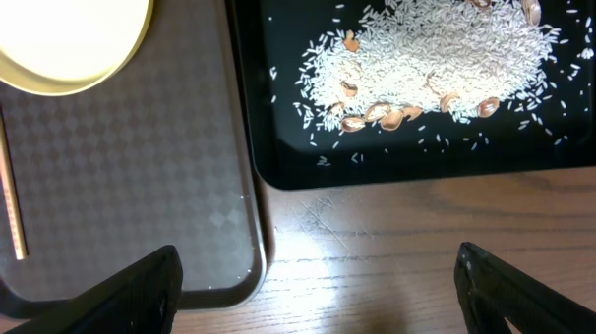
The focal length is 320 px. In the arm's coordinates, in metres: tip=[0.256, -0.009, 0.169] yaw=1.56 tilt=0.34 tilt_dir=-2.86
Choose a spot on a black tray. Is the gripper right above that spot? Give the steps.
Black tray: at (298, 3)
Where the gripper would land: (333, 178)
Offset right in the picture ~ -0.032 m
Offset up in the picture ~ 0.142 m
Picture right, in the arm's axes = (cos(yaw), sin(yaw)) = (cos(1.56), sin(1.56)) = (0.011, 1.000)
Picture up, in the arm's axes = (-sin(yaw), cos(yaw)) = (-1.000, 0.011)
Move = offset right * picture right + offset up * picture up = -0.032 * (0.011, 1.000) + 0.142 * (-1.000, 0.011) = (-0.142, -0.030) m
Goal = tip + move = (0.256, -0.009) + (-0.142, -0.030) = (0.114, -0.039) m
Distance to move = sqrt((-0.142)**2 + (-0.030)**2) = 0.145 m
Lined up (within 0.02 m)? 0.145 >= 0.02, so no
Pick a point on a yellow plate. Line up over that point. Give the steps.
Yellow plate: at (73, 21)
Where the gripper would land: (333, 178)
Offset right in the picture ~ -0.231 m
Offset up in the picture ~ 0.133 m
Picture right, in the arm's axes = (cos(yaw), sin(yaw)) = (cos(1.56), sin(1.56)) = (0.011, 1.000)
Picture up, in the arm's axes = (-sin(yaw), cos(yaw)) = (-1.000, 0.011)
Move = offset right * picture right + offset up * picture up = -0.231 * (0.011, 1.000) + 0.133 * (-1.000, 0.011) = (-0.136, -0.230) m
Goal = tip + move = (0.256, -0.009) + (-0.136, -0.230) = (0.120, -0.239) m
Distance to move = sqrt((-0.136)**2 + (-0.230)**2) = 0.267 m
Lined up to begin with (within 0.02 m)? 0.267 >= 0.02, so no
